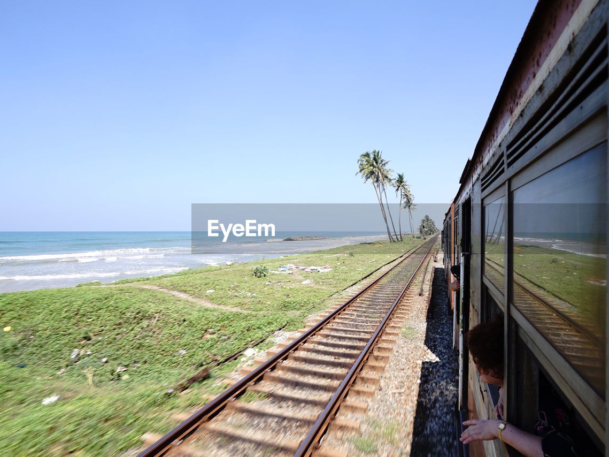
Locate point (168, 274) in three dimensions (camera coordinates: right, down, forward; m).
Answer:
(-9.34, 3.18, 22.22)

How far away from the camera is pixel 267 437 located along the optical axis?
14.3 feet

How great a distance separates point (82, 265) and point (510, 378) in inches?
1703

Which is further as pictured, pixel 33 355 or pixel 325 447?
pixel 33 355

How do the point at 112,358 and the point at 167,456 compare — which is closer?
the point at 167,456

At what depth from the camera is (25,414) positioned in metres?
5.16

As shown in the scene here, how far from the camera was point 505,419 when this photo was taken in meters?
2.26

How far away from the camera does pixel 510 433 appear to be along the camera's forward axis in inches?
76.0

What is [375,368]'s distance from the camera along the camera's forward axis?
21.0 feet

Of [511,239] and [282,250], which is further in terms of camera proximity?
[282,250]

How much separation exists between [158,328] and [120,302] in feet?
8.82

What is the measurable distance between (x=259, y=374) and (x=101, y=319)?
21.6 feet

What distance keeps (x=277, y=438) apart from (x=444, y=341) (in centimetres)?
505

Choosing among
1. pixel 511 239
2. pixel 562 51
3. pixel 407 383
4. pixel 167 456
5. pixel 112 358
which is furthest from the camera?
pixel 112 358

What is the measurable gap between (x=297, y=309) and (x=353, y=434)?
6.73m

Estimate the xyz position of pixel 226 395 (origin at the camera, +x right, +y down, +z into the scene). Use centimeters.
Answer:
(-123, 261, 509)

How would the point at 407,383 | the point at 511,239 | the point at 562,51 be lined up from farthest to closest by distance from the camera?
1. the point at 407,383
2. the point at 511,239
3. the point at 562,51

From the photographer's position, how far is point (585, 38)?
3.58ft

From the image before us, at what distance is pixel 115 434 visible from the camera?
455cm

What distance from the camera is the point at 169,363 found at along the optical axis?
7.32 m

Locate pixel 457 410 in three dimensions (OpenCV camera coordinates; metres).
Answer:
(2.32, 2.77, 5.08)

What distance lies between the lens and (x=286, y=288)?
14979 millimetres

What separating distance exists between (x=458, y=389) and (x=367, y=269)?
15.7 m
